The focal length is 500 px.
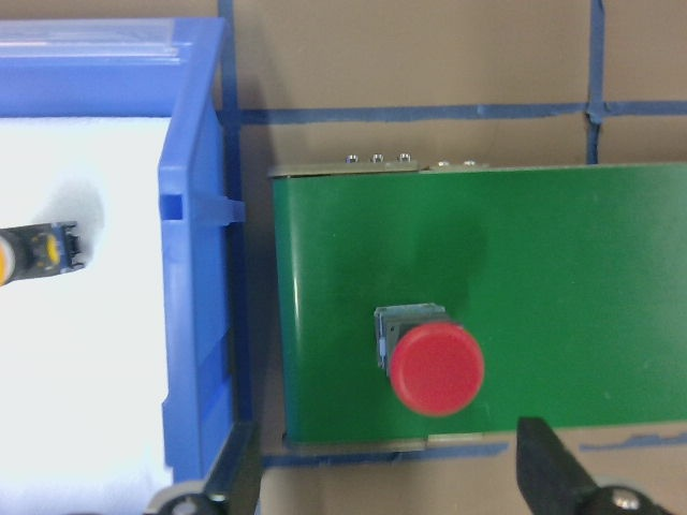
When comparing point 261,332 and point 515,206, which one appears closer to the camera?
point 515,206

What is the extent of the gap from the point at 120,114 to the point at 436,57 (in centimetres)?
20.2

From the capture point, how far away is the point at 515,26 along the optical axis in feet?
1.081

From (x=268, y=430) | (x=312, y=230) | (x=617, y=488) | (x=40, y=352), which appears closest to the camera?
(x=617, y=488)

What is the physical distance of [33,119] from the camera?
0.294 m

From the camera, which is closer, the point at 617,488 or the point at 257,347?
the point at 617,488

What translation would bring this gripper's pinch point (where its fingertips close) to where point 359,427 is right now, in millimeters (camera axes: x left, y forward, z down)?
(5, 114, 35)

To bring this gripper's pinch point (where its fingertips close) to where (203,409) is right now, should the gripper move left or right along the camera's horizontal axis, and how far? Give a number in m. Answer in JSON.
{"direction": "left", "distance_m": 0.075}

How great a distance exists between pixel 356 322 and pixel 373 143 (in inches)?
5.08

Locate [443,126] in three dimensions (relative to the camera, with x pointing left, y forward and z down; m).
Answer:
(-0.065, 0.334, -0.090)

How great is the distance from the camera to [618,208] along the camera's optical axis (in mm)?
272

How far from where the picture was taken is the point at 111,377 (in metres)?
0.308

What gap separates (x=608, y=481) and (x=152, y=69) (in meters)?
0.405

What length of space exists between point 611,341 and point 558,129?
14.7 centimetres

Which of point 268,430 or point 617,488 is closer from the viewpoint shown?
point 617,488

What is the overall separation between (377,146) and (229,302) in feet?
0.472

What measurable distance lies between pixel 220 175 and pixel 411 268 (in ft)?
0.443

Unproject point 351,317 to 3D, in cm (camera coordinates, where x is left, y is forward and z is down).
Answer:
(-0.3, 27.0, 3.1)

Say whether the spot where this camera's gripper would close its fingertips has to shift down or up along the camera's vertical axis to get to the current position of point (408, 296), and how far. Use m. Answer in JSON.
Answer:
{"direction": "up", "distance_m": 0.037}

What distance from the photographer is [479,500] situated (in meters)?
0.359

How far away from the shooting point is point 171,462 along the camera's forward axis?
0.205 m

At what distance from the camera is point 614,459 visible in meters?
0.361

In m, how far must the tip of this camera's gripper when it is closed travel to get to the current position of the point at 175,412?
0.093

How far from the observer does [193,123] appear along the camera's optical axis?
213 millimetres

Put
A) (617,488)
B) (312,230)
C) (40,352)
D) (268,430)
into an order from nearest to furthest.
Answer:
(617,488) < (312,230) < (40,352) < (268,430)

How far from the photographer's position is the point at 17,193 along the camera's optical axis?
297 mm

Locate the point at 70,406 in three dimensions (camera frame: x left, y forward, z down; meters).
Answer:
(0.171, 0.308, 0.091)
